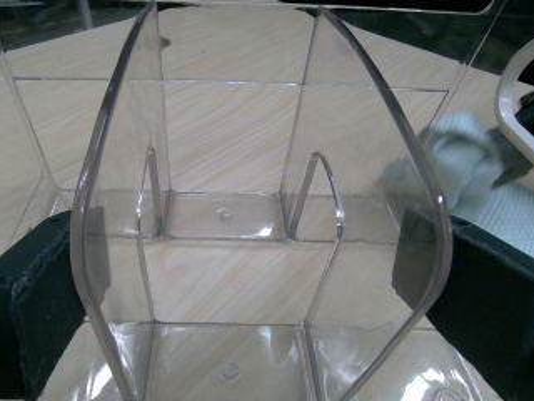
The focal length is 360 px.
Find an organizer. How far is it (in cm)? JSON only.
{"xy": [237, 228], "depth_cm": 23.4}
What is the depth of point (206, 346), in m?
0.18
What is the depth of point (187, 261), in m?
0.21
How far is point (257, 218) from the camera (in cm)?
24.1
